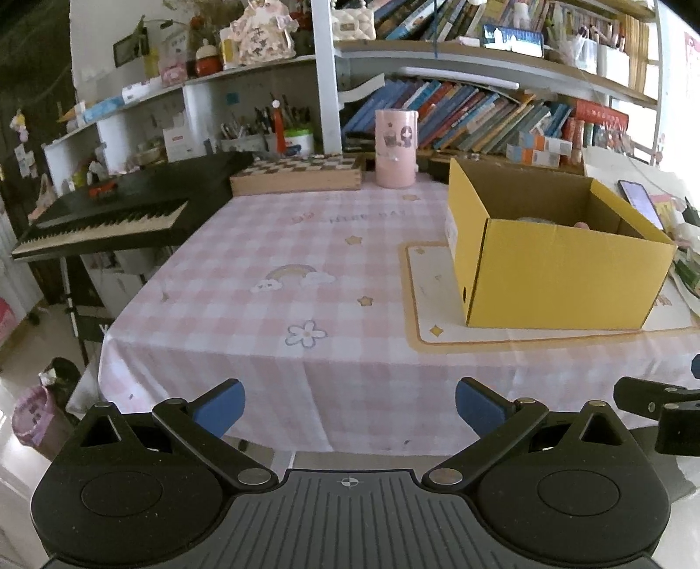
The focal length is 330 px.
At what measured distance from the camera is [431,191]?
62.8cm

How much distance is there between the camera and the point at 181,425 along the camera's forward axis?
75 mm

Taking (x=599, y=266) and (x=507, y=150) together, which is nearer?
(x=599, y=266)

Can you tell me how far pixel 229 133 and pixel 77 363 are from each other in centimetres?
114.6

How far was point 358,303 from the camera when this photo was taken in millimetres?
354

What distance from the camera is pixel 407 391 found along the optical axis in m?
0.302

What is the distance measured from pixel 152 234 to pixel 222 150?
0.466 m

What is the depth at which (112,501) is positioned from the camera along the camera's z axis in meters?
0.042

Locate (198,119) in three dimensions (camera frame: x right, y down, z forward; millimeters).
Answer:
(-456, -541, 785)

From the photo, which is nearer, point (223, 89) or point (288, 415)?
point (288, 415)

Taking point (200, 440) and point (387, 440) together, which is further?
point (387, 440)

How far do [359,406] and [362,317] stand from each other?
9.3cm

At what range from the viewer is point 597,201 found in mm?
367

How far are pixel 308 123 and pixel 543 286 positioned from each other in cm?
87.5

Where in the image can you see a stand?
[68,289]

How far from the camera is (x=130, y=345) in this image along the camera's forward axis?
0.325 meters

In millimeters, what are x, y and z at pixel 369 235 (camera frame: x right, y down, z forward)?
(27, -99, 480)

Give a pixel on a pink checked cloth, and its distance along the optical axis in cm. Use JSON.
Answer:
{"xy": [284, 244], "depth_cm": 47.3}

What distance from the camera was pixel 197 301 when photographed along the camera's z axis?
0.374 m
